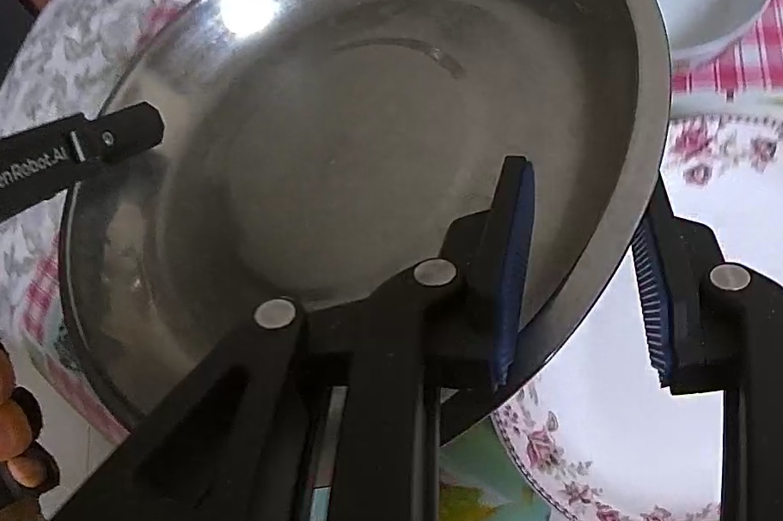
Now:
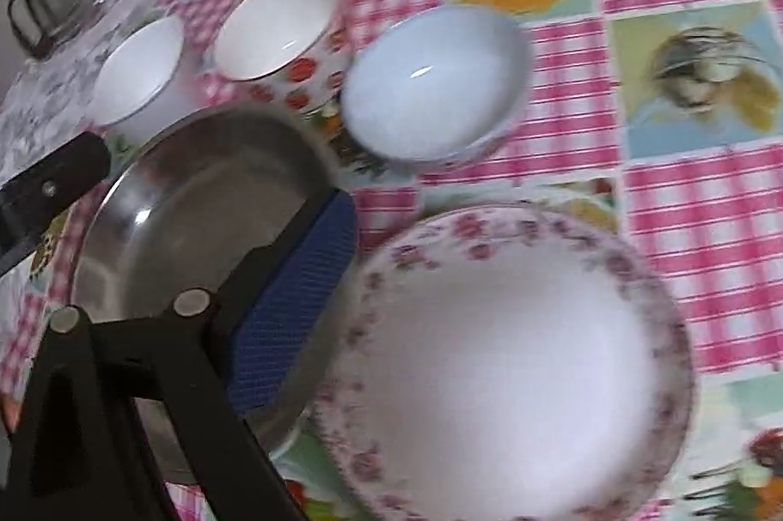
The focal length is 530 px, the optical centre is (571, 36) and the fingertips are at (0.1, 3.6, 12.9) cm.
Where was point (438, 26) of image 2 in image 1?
out of view
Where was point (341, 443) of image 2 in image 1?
[514, 421]
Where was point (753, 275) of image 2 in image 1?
out of view
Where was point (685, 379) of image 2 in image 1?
out of view
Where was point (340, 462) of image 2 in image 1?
[514, 445]
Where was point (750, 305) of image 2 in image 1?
out of view
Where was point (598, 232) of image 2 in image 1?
out of view
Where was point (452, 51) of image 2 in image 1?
out of view
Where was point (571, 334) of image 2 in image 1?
out of view
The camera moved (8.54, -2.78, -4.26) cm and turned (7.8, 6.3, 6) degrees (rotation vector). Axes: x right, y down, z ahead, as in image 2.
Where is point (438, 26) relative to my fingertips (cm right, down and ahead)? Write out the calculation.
Same point in image 1: out of view, so can't triangulate
Estimated depth ≈ 32.7 cm
Right of the camera ≈ -8.4 cm
Down from the camera ≈ -0.6 cm
From the fingertips = (right, down, depth) - fingertips = (-8.4, -0.6, 32.7) - (0.1, 3.6, 12.9) = (-8.5, -4.2, 19.8) cm
Between the fingers? no
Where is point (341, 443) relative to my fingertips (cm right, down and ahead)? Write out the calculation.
Same point in image 1: (514, 421)
Lens distortion: too large to triangulate
Estimated depth ≈ 17.2 cm
Right of the camera ≈ -10.6 cm
Down from the camera ≈ 18.8 cm
From the fingertips = (right, down, depth) - fingertips = (-10.6, 18.8, 17.2) - (0.1, 3.6, 12.9) = (-10.7, 15.2, 4.3) cm
Between the fingers? no
